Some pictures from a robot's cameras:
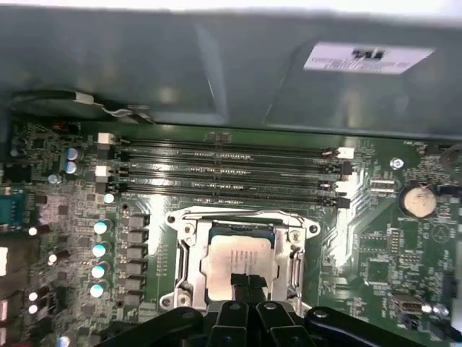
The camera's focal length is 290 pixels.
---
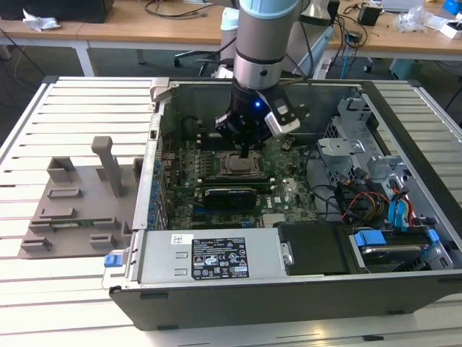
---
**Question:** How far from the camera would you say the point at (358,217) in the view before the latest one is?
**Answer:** Roughly 19.1 centimeters

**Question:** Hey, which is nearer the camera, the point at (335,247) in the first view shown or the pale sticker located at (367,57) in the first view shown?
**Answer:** The pale sticker located at (367,57) in the first view shown

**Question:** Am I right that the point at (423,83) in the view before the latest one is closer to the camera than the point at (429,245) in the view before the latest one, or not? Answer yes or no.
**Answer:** Yes

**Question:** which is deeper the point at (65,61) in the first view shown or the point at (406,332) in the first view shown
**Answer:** The point at (406,332) in the first view shown

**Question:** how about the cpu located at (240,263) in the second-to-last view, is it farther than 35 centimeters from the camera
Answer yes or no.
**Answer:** No

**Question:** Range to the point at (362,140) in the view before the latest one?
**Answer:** Roughly 19.1 centimeters

